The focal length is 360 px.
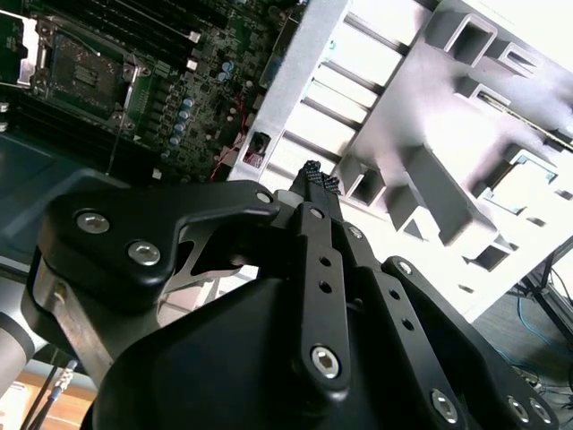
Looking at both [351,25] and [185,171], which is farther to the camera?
[185,171]

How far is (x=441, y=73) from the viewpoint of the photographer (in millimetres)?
320

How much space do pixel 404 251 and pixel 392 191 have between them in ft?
0.298

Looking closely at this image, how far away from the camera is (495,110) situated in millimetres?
335

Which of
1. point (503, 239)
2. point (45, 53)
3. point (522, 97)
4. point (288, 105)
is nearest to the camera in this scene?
point (288, 105)

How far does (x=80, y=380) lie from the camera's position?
32.74 inches

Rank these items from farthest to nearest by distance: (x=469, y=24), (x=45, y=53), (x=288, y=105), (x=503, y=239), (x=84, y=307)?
(x=503, y=239), (x=45, y=53), (x=469, y=24), (x=288, y=105), (x=84, y=307)

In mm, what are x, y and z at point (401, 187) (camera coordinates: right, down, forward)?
(126, -28, 383)

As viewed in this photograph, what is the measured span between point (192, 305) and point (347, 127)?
22.3 centimetres

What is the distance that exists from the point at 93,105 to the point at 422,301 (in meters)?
0.339

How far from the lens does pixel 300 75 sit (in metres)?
0.170

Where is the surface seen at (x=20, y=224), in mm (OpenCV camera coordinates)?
(-205, 9, 272)

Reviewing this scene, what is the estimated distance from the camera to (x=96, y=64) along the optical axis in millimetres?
310

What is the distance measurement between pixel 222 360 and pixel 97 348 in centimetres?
2.4

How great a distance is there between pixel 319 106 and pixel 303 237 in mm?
271

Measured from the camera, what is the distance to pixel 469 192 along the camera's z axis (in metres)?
0.383

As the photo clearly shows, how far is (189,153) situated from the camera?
0.354 m

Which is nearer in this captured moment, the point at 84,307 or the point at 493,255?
the point at 84,307

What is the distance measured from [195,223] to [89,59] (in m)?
0.297

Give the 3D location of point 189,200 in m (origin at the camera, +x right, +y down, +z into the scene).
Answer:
(-0.026, -0.004, 0.096)

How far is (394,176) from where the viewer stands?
0.377 m

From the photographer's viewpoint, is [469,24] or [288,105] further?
[469,24]

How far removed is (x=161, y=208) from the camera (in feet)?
0.288
